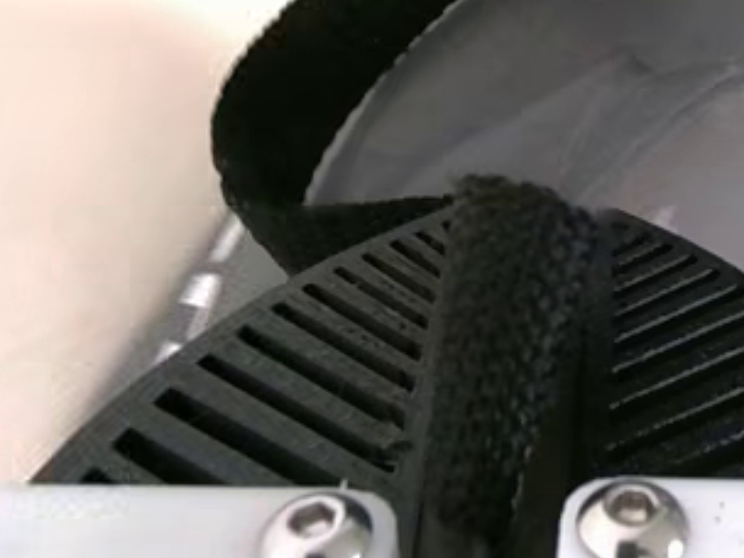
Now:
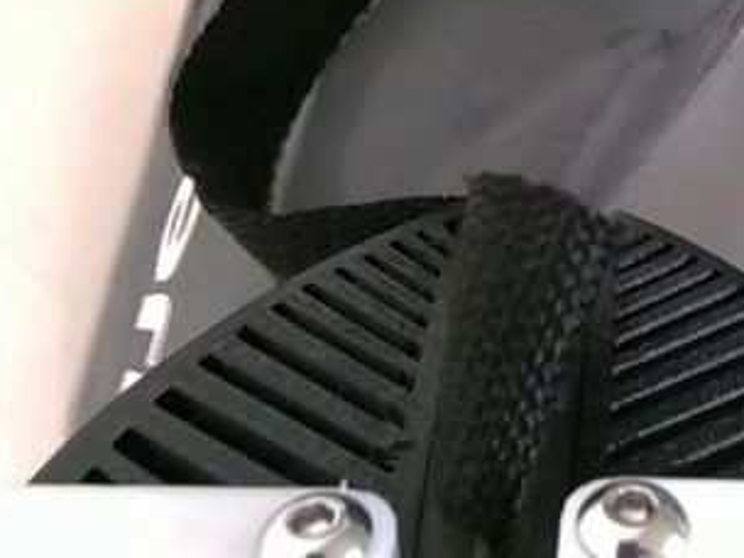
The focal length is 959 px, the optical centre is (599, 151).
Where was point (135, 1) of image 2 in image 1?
[201, 30]
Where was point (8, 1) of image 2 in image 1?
[94, 15]
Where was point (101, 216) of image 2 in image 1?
[142, 210]
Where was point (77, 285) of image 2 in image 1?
[111, 266]
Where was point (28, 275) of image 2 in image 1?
[71, 251]
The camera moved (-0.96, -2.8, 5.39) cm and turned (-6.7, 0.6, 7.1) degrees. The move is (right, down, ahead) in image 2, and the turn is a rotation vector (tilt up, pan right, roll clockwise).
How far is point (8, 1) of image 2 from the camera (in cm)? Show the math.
In image 1: (94, 15)
Lens distortion: too large to triangulate
Depth ~ 46.2 cm
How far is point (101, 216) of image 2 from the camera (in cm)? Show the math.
In image 1: (142, 210)
Lens distortion: small
Corrected for the turn = (142, 210) rotated by (6.7, -0.6, -7.1) degrees = (135, 155)
Shift in y = 155 - 216 = -61 px
Pixels from centre = 155 - 151 = 4 px
Depth = (focal length * move down - pixels from centre * move ahead) / shift = (959 * (-2.8) - 4 * 5.39) / (-61) = (-2685.2 - 21.56) / (-61) = -2706.76 / (-61) = 44.4 cm
